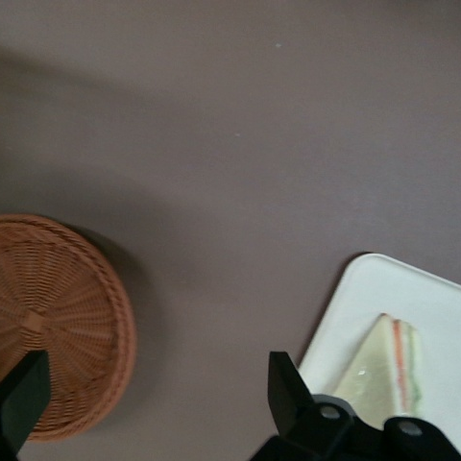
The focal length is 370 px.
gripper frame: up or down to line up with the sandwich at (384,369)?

down

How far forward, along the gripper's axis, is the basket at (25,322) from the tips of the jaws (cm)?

32.4 cm

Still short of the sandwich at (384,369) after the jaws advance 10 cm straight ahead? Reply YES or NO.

YES

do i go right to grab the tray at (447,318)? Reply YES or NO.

YES

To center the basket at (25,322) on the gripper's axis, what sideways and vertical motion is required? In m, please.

left 0.208 m, down 0.120 m

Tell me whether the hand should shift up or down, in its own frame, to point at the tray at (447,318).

down

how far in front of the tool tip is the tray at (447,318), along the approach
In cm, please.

26.9 cm

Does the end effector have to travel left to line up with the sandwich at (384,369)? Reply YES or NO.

NO

